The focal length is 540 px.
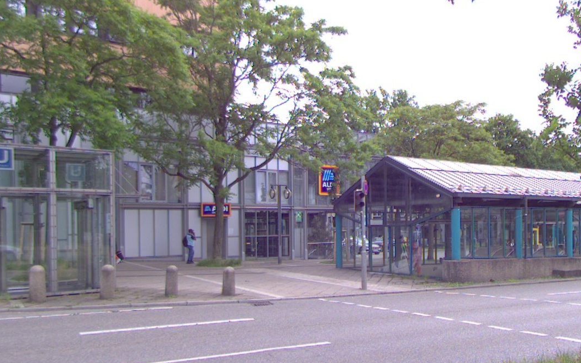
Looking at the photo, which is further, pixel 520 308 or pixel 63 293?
pixel 63 293

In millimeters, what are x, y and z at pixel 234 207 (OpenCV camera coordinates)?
(-3200, 1482, 31860)

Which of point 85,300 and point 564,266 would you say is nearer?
point 85,300

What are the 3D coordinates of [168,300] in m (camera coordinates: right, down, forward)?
(-2.85, 2.70, 12.99)

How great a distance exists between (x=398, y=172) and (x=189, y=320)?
1531 cm

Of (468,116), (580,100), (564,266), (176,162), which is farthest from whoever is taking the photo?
(468,116)

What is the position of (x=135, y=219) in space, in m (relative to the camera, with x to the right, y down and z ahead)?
(-7.93, 1.95, 29.02)

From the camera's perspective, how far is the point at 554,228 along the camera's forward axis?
21414mm

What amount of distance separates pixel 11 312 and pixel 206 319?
14.5 ft

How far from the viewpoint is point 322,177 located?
34.6m

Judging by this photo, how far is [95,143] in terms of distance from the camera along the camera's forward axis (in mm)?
16534

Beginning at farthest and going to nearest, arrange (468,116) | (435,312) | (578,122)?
(468,116)
(435,312)
(578,122)

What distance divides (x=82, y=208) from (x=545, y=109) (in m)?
12.9

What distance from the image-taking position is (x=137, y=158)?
29336 mm

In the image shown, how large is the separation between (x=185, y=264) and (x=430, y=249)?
16675 mm

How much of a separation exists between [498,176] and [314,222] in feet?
63.3

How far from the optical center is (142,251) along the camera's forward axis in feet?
95.5

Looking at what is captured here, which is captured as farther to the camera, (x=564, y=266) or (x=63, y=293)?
(x=564, y=266)

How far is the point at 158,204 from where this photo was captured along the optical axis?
2968 centimetres

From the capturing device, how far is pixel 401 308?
10.7m

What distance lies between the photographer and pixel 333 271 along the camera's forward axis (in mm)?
20698

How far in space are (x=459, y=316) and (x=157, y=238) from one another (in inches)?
884

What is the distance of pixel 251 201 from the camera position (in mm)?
32291
